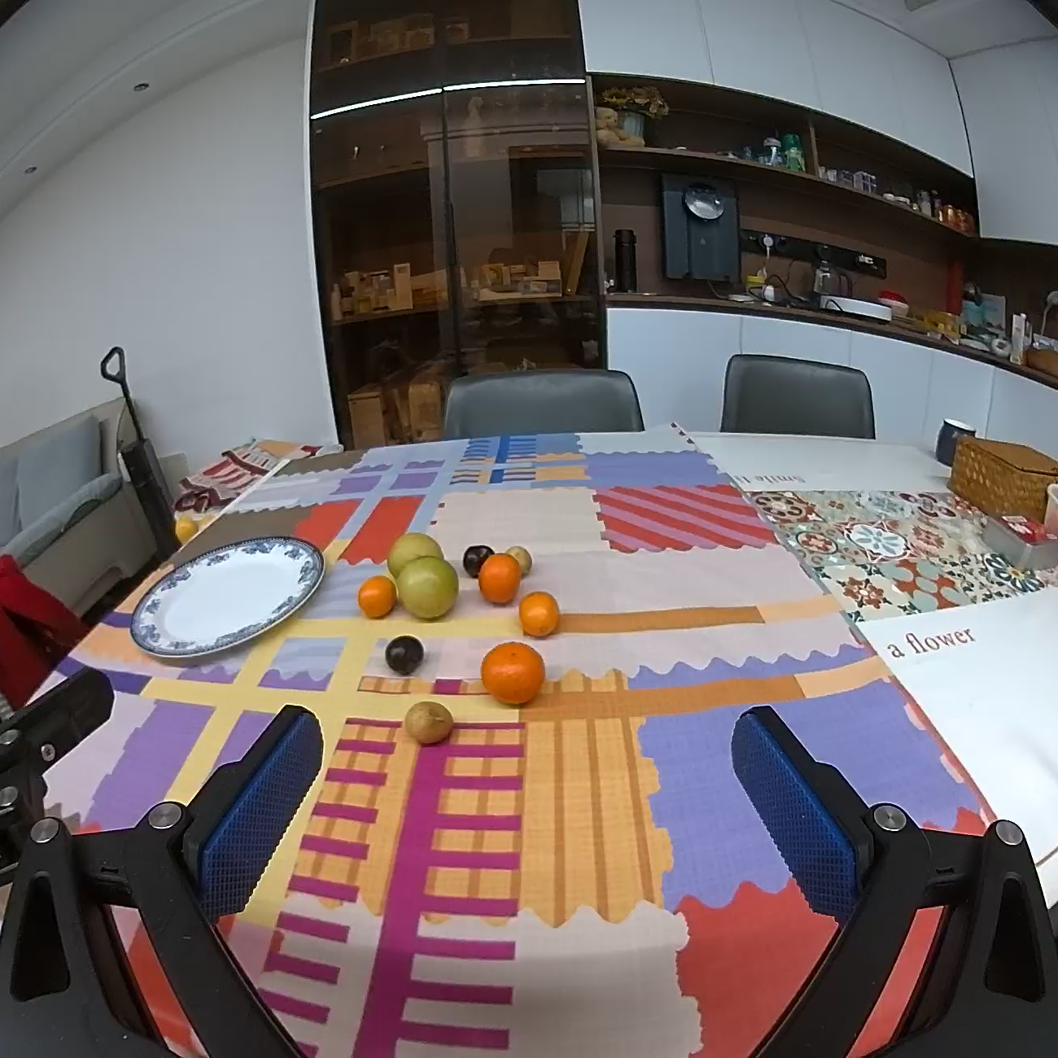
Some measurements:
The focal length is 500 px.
A curtain drawn sideways across the camera's view hides the dark mug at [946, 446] sooner than the orange at [512, 666]. Was it drawn from the right or left? -> right
If the photo were rotated a quarter turn counterclockwise, would the blue-and-white patterned plate at [232, 592] end up nearer the top or bottom? -> bottom
Looking at a transparency of this image from the side where it reads correctly, is the dark mug to the left or right? -> right
With only the camera's flash as light, would the dark mug receive less flash light than the orange at [512, 666]? -> yes
